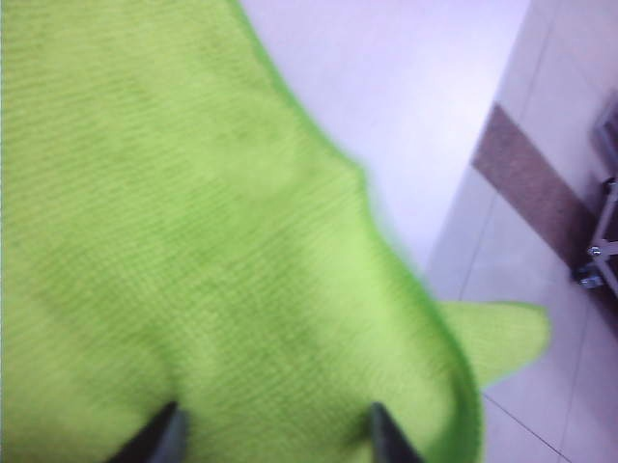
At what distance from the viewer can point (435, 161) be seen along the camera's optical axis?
0.155 metres

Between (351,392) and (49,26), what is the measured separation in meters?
0.107

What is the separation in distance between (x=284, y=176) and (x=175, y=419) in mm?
62

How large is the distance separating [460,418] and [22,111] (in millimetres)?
131

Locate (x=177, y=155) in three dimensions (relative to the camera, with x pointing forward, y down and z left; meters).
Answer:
(0.106, -0.019, 0.034)

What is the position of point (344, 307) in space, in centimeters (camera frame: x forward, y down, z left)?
(10.8, 1.8, -0.7)

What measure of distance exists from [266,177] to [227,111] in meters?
0.021

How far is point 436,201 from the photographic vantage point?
6.03 inches

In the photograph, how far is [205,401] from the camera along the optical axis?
0.095 metres

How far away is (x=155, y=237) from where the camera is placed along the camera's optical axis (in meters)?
0.098

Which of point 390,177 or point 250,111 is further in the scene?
point 390,177

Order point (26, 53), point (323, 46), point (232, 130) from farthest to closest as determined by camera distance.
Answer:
point (323, 46) > point (232, 130) > point (26, 53)

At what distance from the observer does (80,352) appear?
0.295 feet

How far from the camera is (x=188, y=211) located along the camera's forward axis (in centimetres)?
10.2

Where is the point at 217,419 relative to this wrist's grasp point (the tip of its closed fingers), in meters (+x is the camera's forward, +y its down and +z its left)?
(0.001, 0.003, 0.012)

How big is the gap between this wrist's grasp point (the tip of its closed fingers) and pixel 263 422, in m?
0.006

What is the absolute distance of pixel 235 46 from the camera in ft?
0.394

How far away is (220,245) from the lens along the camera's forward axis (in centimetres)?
10.2

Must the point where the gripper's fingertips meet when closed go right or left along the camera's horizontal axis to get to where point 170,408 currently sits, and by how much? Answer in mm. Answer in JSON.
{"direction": "left", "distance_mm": 21}

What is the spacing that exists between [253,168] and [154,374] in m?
0.054

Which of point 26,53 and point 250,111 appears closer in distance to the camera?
point 26,53

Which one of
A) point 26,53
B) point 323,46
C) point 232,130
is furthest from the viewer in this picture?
point 323,46

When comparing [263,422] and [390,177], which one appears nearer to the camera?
[263,422]

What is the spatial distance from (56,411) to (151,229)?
0.041m

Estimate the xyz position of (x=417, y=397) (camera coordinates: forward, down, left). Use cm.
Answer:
(11.6, 4.4, -2.6)

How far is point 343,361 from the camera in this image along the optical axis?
0.341 feet
